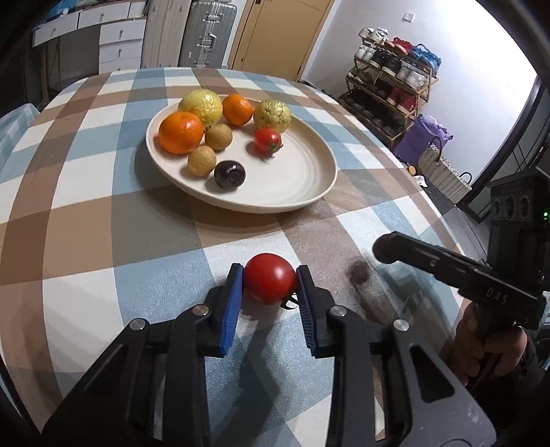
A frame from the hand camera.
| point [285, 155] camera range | 27 cm |
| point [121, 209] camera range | 15 cm |
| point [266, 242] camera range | 18 cm |
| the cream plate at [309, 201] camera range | 18 cm |
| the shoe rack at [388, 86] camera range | 136 cm |
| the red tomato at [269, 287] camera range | 12 cm |
